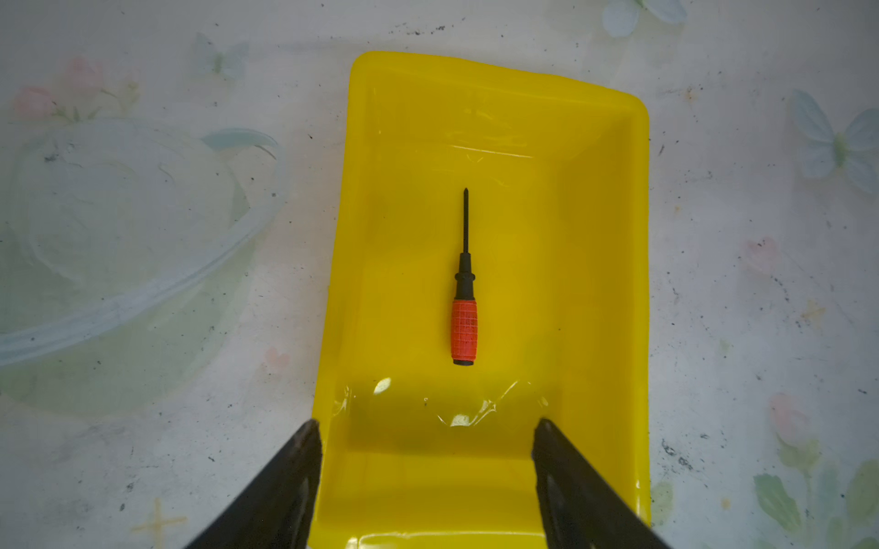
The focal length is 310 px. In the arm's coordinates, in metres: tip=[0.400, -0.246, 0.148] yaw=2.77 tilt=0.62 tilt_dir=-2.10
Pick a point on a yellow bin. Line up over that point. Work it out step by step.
Yellow bin: pixel (619, 284)
Spot straight below the gripper: (407, 368)
Offset right in the image: about 0.130 m
Offset up in the image: about 0.054 m
Image right, in the arm's axes = (cos(yaw), sin(yaw)) = (cos(2.77), sin(2.77)) = (-0.932, 0.363)
Image up, in the arm's axes = (-sin(yaw), cos(yaw)) = (-0.363, -0.932)
Move = offset right * image right + offset up * image up = 0.130 * (-0.932, 0.363) + 0.054 * (-0.363, -0.932) = (-0.141, -0.003) m
New position = tip + move = (0.400, -0.246) + (-0.141, -0.003) = (0.259, -0.249) m
Length of the move = sqrt((-0.141)^2 + (-0.003)^2) = 0.141 m
Lined up to begin with (within 0.02 m)? 0.141 >= 0.02, so no
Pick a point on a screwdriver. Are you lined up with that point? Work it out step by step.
Screwdriver: pixel (465, 309)
Spot straight below the gripper: (407, 368)
Offset right in the image: about 0.041 m
Offset up in the image: about 0.040 m
Image right, in the arm's axes = (cos(yaw), sin(yaw)) = (cos(2.77), sin(2.77)) = (-0.932, 0.363)
Image up, in the arm's axes = (-sin(yaw), cos(yaw)) = (-0.363, -0.932)
Move = offset right * image right + offset up * image up = 0.041 * (-0.932, 0.363) + 0.040 * (-0.363, -0.932) = (-0.053, -0.022) m
New position = tip + move = (0.400, -0.246) + (-0.053, -0.022) = (0.347, -0.268) m
Length of the move = sqrt((-0.053)^2 + (-0.022)^2) = 0.057 m
Lined up (within 0.02 m)? 0.057 >= 0.02, so no
